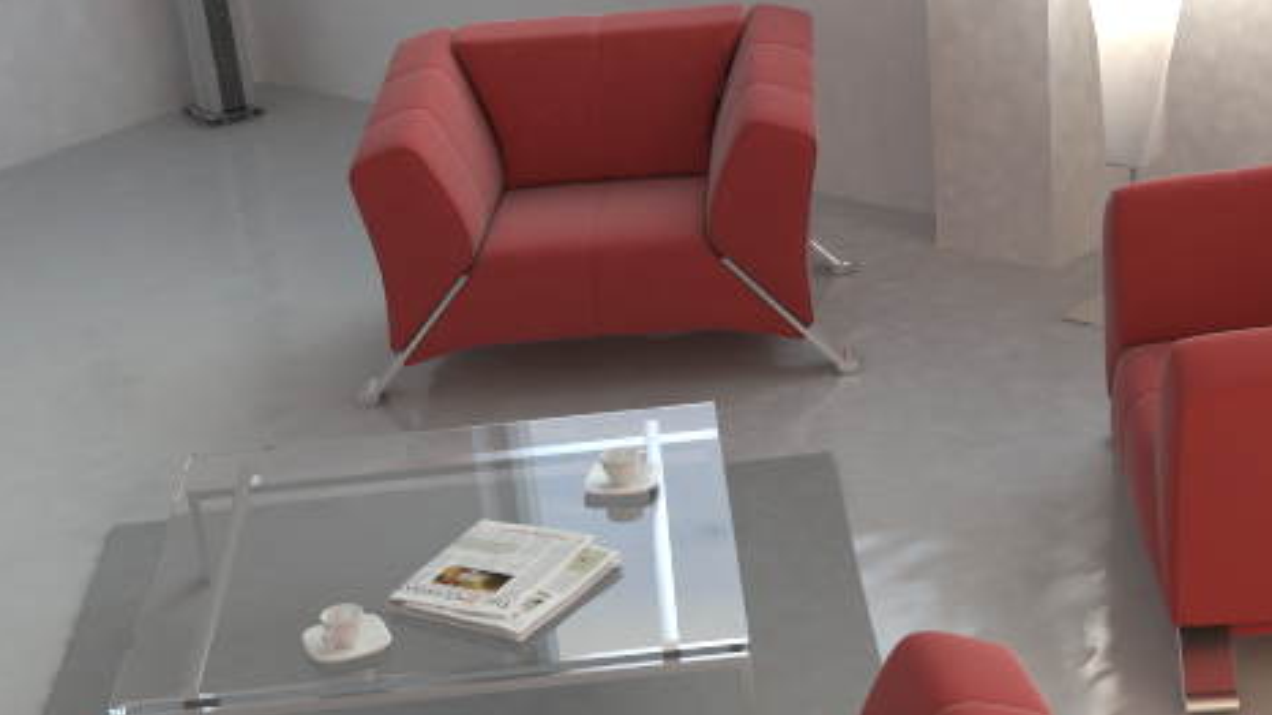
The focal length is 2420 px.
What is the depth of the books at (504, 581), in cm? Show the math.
Edges: (388, 604), (619, 555)
Actual size ≈ 45.3 cm
Size in pixels = sqrt((619 - 388)^2 + (604 - 555)^2) = 236 px
Depth = focal length * actual size / size in pixels = 2420 * 45.3 / 236 = 464.5 cm
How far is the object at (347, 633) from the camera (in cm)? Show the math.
Edges: (302, 636), (392, 636)
Actual size ≈ 16.6 cm
Size in pixels = 392 - 302 = 90 px
Depth = focal length * actual size / size in pixels = 2420 * 16.6 / 90 = 446.4 cm
